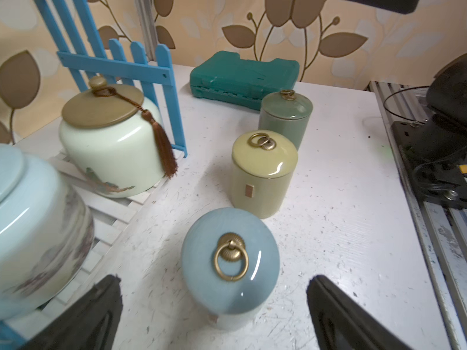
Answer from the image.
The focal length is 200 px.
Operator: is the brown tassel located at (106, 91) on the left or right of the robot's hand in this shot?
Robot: left
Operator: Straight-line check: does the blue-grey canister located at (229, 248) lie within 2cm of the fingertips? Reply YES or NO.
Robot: NO
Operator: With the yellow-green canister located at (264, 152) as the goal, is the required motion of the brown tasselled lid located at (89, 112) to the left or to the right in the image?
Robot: right
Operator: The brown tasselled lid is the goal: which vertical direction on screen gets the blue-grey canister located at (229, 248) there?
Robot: up
